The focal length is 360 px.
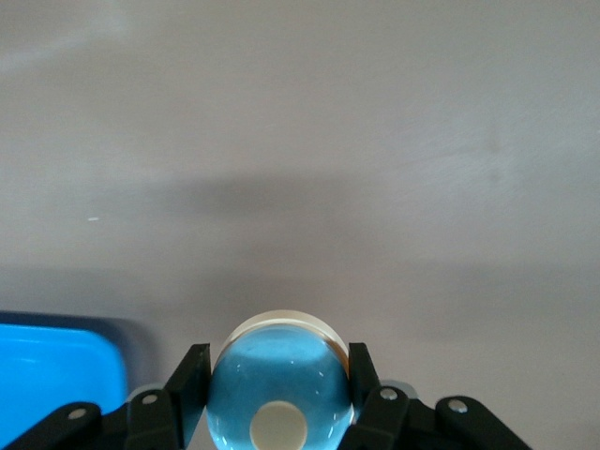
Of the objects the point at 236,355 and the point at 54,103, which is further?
the point at 54,103

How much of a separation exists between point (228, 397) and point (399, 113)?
8.91 inches

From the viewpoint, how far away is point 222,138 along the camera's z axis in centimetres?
29.2

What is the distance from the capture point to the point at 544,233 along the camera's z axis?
0.269 metres

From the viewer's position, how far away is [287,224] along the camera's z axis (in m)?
0.294

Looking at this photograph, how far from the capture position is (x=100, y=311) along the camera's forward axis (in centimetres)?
32.5

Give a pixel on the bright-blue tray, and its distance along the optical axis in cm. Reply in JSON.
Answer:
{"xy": [52, 369], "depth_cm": 33.4}

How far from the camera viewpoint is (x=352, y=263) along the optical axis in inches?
11.45

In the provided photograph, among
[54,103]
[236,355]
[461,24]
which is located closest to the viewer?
[236,355]

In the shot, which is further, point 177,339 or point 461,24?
point 177,339

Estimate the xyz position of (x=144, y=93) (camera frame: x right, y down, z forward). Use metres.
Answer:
(-0.129, -0.109, 0.295)

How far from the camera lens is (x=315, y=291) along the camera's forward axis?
29.7 centimetres

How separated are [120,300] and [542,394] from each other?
360 mm

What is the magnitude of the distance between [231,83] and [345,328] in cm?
21.7

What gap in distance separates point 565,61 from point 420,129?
4.26 inches

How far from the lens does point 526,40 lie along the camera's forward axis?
255 millimetres

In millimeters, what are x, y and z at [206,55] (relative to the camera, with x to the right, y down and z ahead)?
(-75, -135, 285)

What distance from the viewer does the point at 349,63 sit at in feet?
0.894

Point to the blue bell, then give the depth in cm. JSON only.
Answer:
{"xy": [278, 376], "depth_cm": 13.4}
